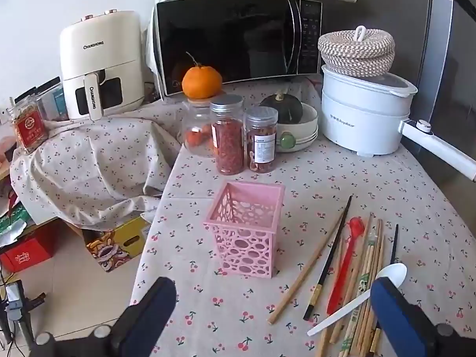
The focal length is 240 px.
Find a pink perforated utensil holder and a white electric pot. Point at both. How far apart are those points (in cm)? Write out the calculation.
Pink perforated utensil holder: pixel (244, 215), depth ~ 32.8 cm
White electric pot: pixel (364, 113), depth ~ 44.8 cm
Offset in the image plane ~ 31.1 cm
Depth offset = 44.8 - 32.8 = 12.0 cm
Distance = sqrt(offset in the image plane**2 + depth offset**2) = sqrt(31.1**2 + 12.0**2) = 33.3 cm
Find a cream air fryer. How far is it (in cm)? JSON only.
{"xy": [100, 48], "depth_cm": 35.5}
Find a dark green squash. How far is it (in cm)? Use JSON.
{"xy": [288, 106], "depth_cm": 48.4}
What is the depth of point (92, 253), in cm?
54.8
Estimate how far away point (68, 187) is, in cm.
46.5
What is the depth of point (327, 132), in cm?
54.6
